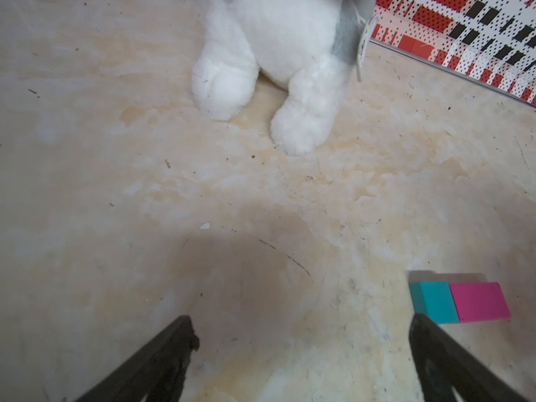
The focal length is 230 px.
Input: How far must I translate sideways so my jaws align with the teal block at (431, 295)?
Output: right: 10.7 cm
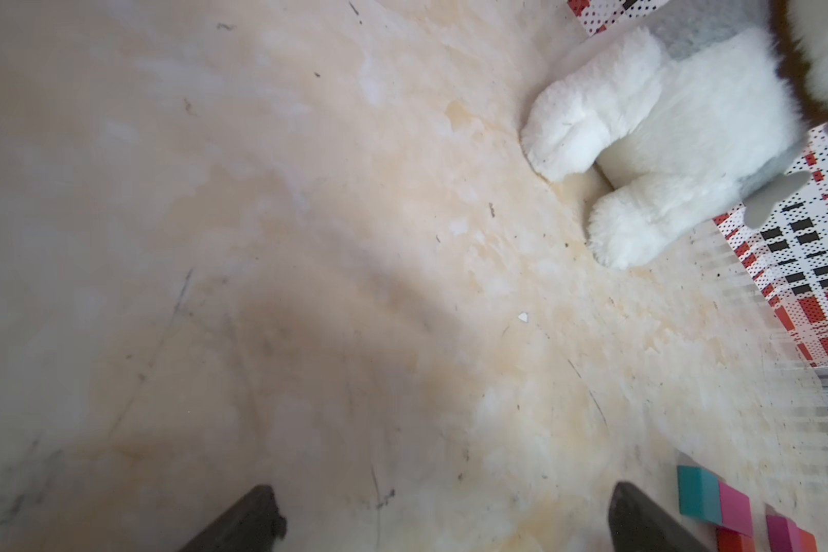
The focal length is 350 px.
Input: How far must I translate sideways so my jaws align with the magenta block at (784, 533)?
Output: right: 31.9 cm
